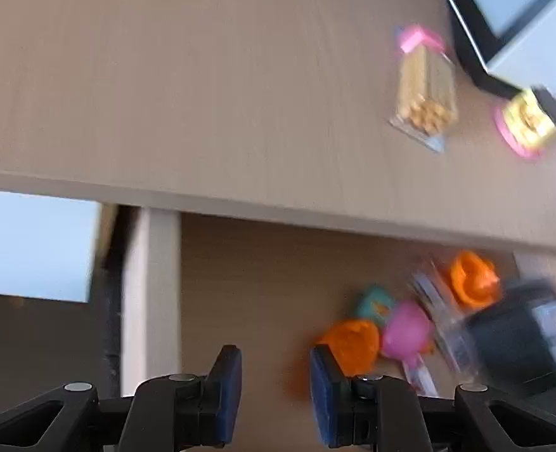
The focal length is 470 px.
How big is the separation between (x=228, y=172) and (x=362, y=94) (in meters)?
0.114

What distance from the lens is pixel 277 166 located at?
0.770ft

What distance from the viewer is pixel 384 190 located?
0.839ft

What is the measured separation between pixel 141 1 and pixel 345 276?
0.242 meters

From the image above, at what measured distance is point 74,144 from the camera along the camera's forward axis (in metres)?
0.197

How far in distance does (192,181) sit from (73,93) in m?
0.074

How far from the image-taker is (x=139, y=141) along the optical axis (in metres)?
0.211

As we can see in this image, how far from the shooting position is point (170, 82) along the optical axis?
233 millimetres

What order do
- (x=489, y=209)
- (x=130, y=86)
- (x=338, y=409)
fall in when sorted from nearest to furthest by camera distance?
(x=338, y=409)
(x=130, y=86)
(x=489, y=209)

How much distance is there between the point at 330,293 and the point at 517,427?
273mm

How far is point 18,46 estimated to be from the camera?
206 mm

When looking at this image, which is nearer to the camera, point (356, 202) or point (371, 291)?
point (356, 202)

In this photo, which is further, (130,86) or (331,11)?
(331,11)

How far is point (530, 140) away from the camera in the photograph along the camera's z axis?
32.1 cm

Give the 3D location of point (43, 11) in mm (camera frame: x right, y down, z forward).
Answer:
(-129, -120, 221)

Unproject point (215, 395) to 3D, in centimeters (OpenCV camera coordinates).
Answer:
(-1.4, 3.7, 10.0)

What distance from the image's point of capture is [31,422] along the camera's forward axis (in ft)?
0.248

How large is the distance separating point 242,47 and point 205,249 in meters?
0.138

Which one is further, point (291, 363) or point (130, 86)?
point (291, 363)

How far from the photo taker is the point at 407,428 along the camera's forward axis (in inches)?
3.07

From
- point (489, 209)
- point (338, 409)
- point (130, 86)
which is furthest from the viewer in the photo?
point (489, 209)

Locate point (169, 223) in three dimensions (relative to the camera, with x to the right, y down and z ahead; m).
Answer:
(-0.051, -0.001, 0.221)

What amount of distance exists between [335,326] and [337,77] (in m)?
0.172
